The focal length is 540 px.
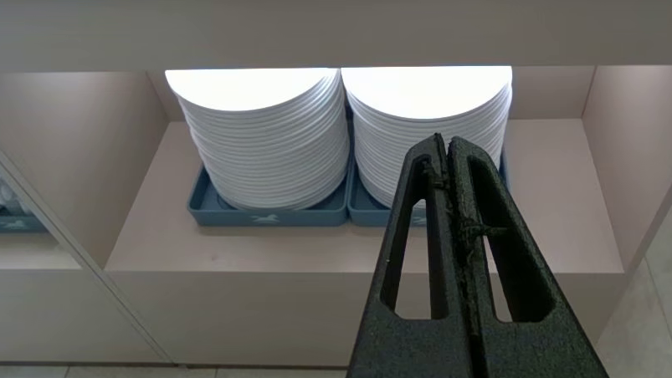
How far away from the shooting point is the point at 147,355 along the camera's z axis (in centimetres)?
117.7

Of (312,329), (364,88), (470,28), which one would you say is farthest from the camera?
(312,329)

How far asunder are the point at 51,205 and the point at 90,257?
0.402 ft

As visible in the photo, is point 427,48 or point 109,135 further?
point 109,135

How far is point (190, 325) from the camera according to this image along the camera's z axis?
105.5cm

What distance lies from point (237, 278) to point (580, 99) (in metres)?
0.696

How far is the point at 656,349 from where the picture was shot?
1.108 meters

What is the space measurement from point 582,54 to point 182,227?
2.303 ft

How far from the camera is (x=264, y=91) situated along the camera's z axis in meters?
0.774

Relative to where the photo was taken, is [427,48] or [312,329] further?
[312,329]

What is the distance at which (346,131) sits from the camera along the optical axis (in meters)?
0.919

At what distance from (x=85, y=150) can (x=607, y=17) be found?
0.753m

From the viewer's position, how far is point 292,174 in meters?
0.859

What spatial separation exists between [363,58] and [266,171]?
0.355m

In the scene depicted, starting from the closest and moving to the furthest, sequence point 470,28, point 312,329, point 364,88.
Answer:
point 470,28, point 364,88, point 312,329

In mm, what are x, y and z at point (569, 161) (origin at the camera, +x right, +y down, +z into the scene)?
(422, -50, 945)

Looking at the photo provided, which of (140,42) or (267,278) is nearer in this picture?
(140,42)

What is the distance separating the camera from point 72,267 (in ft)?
3.074

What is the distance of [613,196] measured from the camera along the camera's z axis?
83.6 cm

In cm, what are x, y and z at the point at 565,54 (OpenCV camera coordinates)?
(22.1, -13.0, 50.3)

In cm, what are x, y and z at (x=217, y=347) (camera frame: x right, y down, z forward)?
(-23.2, 31.5, 112.3)

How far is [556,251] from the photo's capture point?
83.1cm

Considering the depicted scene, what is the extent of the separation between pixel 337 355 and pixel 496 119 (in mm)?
591
